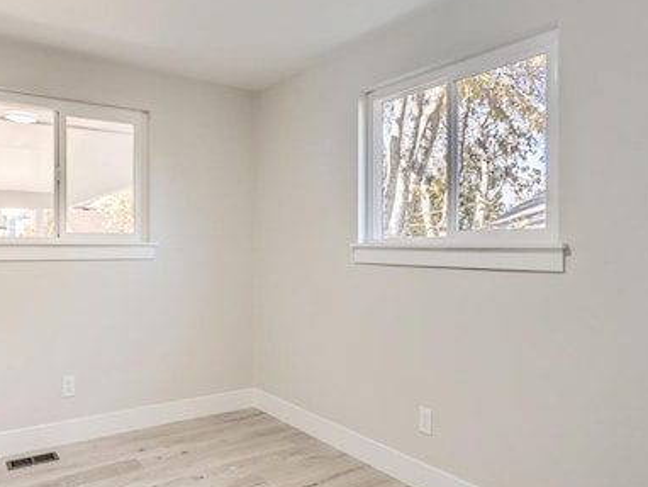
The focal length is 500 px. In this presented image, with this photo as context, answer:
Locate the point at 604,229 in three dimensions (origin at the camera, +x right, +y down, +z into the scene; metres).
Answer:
(1.05, -0.05, 2.10)

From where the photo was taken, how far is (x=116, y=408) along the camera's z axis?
3.22 m

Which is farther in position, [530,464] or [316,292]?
[316,292]

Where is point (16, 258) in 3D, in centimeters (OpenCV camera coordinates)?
(-188, 9, 282)

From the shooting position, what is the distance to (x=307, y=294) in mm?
3491

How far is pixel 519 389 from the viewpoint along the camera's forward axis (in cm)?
234

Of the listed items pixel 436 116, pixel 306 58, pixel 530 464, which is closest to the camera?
pixel 530 464

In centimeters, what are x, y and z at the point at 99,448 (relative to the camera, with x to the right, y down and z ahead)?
(-142, 129, 295)

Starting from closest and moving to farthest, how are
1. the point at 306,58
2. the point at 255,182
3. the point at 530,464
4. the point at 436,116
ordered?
the point at 530,464 < the point at 436,116 < the point at 306,58 < the point at 255,182

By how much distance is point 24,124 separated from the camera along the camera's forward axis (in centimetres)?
294

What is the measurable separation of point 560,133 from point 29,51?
2.94m

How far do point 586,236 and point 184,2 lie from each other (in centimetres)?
212

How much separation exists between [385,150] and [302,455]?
1917 millimetres

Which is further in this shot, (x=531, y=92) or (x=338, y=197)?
(x=338, y=197)

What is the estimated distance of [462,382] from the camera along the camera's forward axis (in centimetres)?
255

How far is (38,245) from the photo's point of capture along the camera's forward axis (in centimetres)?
291

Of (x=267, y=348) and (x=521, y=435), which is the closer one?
(x=521, y=435)

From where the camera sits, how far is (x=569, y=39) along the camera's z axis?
223 cm

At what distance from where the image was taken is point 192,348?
364 centimetres

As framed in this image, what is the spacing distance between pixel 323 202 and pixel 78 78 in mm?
1786

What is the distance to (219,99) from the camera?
3815 millimetres

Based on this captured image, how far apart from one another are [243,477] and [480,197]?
1.92 meters

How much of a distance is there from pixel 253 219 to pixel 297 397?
1415mm
